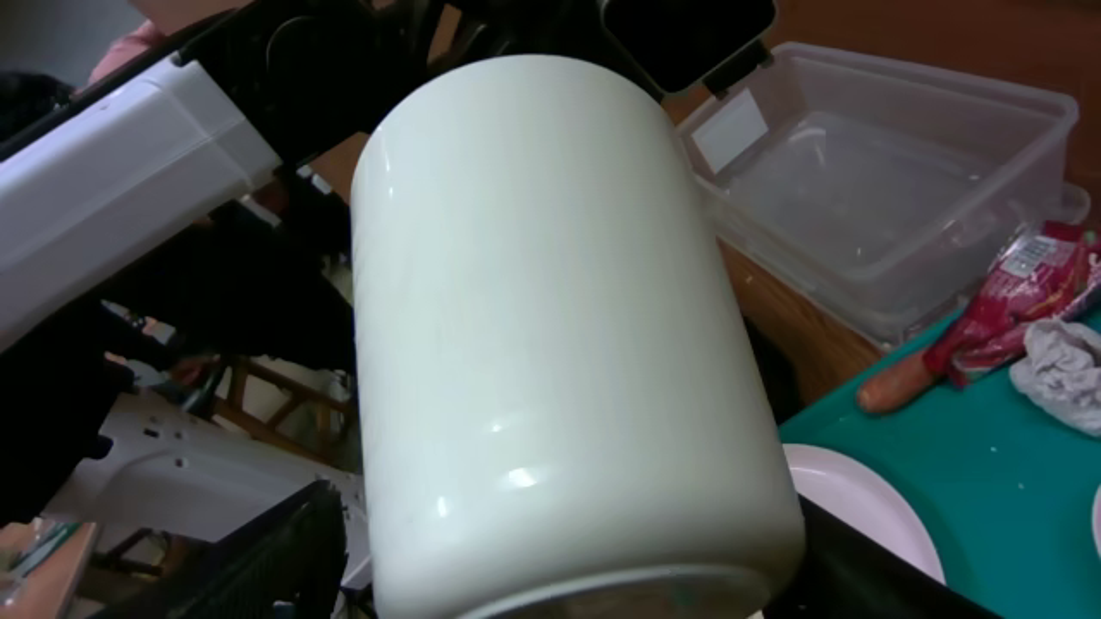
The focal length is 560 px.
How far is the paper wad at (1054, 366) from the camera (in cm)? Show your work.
Actual span ~ 5.9 cm
Opposite edges: (1054, 320), (1054, 416)
Apparent span = 416 - 320 = 96 px
Depth = focal length * actual span / apparent span = 560 * 5.9 / 96 = 34.4 cm
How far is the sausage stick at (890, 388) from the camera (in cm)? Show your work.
Actual span ~ 5.3 cm
Opposite edges: (860, 406), (927, 368)
Apparent span = sqrt((927 - 860)**2 + (406 - 368)**2) = 77 px
Depth = focal length * actual span / apparent span = 560 * 5.3 / 77 = 38.5 cm
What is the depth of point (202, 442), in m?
0.325
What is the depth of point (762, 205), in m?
0.617
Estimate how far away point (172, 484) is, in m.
0.308
